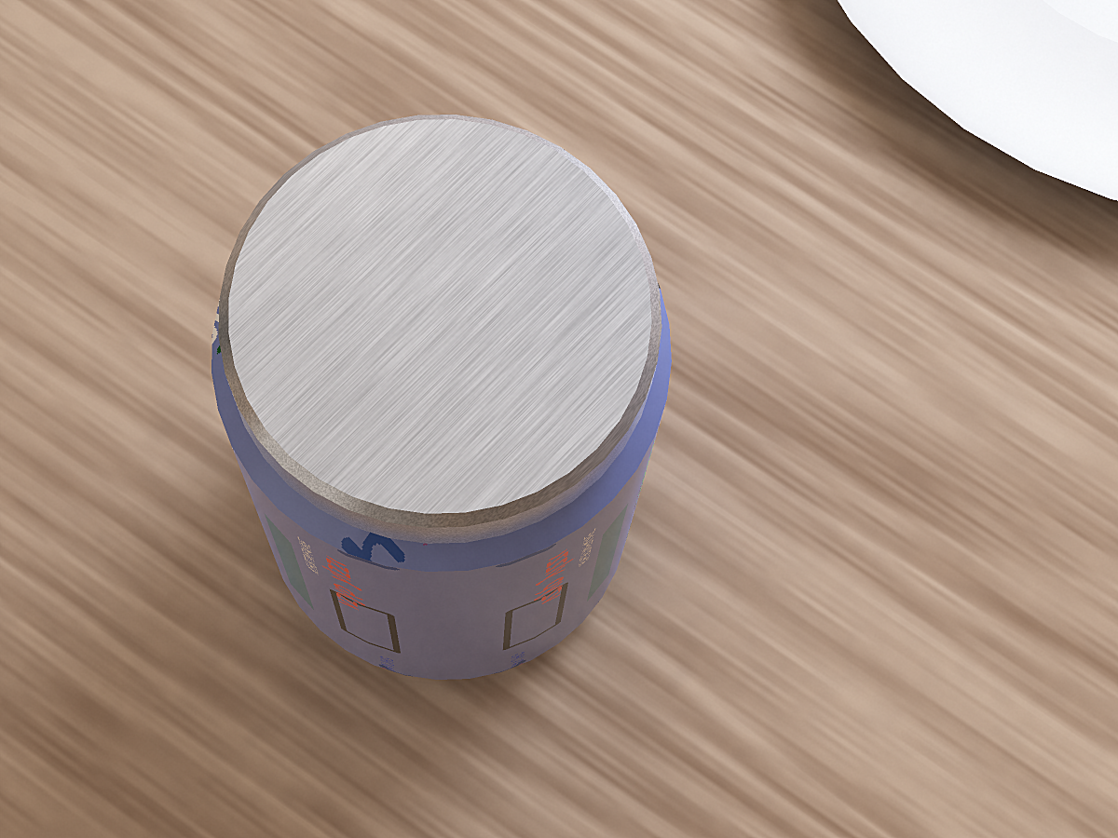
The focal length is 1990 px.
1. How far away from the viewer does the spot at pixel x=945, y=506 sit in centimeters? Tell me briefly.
Roughly 49 centimeters from the viewpoint.
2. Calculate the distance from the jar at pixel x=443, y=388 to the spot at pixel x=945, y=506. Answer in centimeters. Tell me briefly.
About 18 centimeters, straight-line.
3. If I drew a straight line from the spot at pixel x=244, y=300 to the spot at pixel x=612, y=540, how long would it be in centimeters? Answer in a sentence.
It comes to 10 centimeters.
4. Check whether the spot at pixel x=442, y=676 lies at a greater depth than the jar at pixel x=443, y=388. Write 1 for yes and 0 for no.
1
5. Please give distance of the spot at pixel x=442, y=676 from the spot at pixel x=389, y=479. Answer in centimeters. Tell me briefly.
roughly 12 centimeters
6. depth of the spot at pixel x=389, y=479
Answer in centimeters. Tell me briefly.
35 centimeters.
